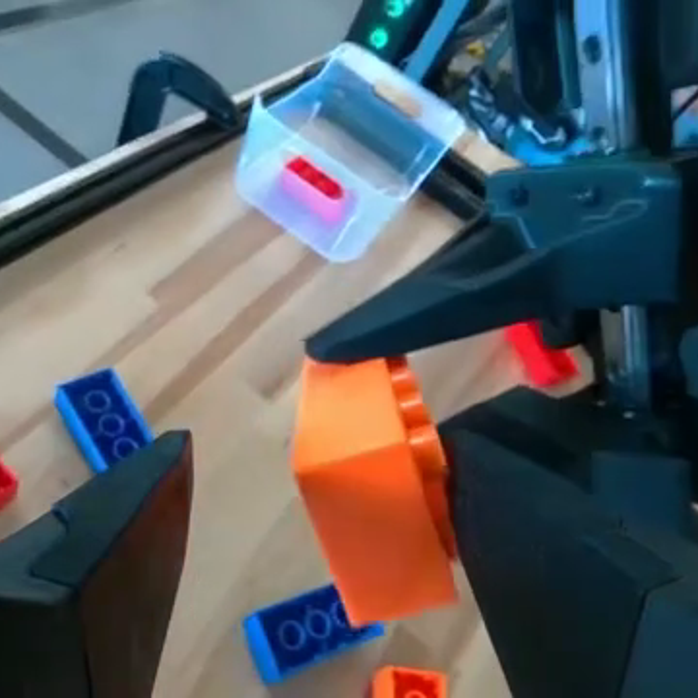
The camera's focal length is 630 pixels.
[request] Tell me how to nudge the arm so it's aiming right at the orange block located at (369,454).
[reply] Right: 0.6 cm and up: 0.3 cm.
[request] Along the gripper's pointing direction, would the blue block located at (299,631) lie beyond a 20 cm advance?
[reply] No.
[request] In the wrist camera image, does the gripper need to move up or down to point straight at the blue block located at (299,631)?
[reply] Down.
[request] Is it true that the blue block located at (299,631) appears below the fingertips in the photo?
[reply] Yes.
